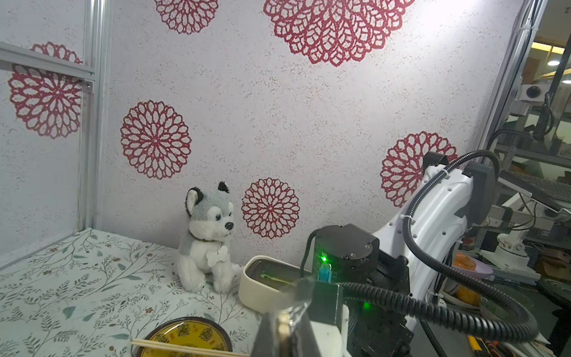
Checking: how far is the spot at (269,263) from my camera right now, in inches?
roughly 25.5in
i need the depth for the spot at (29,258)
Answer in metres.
roughly 0.602m
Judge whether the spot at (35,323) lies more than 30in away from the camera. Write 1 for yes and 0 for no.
0
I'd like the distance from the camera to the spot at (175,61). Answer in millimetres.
roughly 687mm
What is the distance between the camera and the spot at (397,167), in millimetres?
roughly 679mm
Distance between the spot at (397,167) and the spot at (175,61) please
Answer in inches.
roughly 25.5in
